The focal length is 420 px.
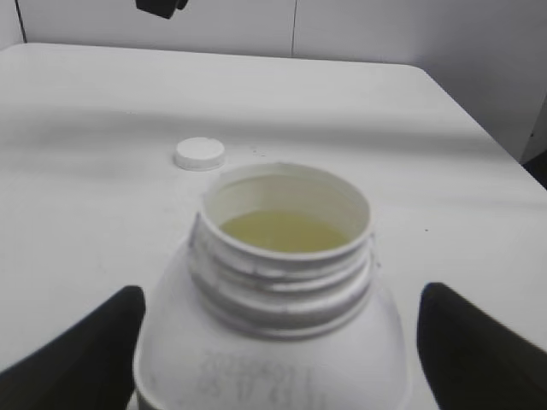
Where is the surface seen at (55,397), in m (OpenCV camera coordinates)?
(-0.038, 0.036, 0.073)

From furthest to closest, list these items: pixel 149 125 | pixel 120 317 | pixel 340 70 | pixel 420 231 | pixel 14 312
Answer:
pixel 340 70
pixel 149 125
pixel 420 231
pixel 14 312
pixel 120 317

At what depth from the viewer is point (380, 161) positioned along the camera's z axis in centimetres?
34.6

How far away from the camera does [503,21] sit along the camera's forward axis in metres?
0.599

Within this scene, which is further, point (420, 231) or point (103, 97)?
point (103, 97)

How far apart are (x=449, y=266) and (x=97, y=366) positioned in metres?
0.204

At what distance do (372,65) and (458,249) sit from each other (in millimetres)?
406

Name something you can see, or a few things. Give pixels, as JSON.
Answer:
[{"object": "bottle", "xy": [278, 316]}]

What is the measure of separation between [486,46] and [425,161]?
1.225ft

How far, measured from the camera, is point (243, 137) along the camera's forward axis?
36.8 cm

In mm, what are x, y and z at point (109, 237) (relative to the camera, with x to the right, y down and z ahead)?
(-93, 27, 240)

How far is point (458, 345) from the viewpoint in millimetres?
96

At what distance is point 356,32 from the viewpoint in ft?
2.004

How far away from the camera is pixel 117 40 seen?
2.042ft

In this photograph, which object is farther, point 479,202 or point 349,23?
point 349,23

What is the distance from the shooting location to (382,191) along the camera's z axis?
30.6 cm

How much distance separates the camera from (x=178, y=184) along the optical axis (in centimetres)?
29.3

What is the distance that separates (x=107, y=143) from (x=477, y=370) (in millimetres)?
310
